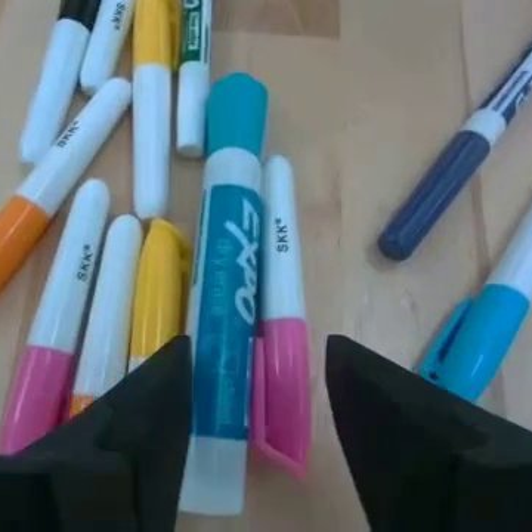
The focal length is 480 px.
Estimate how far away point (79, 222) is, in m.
0.134
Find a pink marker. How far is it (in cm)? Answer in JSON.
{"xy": [42, 384], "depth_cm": 11.7}
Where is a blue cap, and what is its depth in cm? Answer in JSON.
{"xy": [238, 93], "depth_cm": 14.1}
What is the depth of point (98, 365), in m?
0.120
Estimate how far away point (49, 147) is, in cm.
14.4
